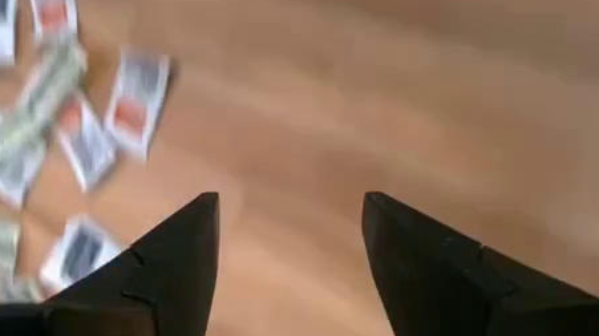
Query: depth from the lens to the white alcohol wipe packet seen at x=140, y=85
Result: ~9.3 in
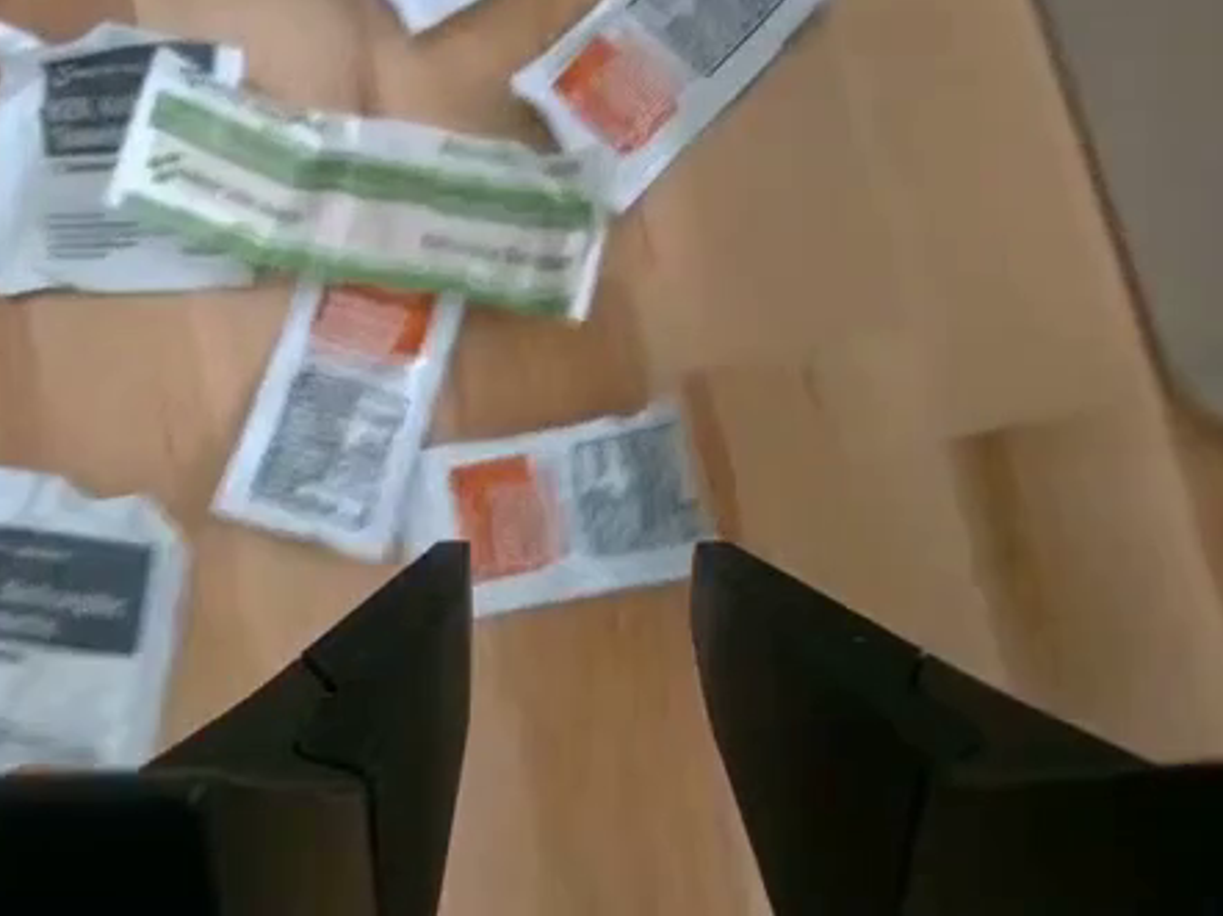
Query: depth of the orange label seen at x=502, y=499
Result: ~6.4 in
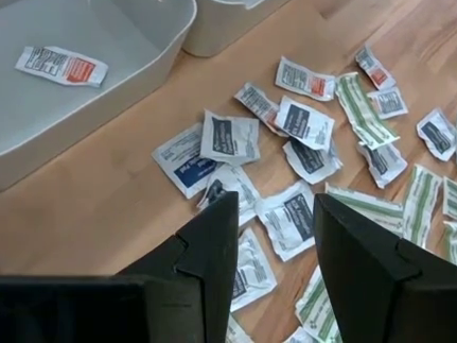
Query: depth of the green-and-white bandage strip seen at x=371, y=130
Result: ~13.7 in
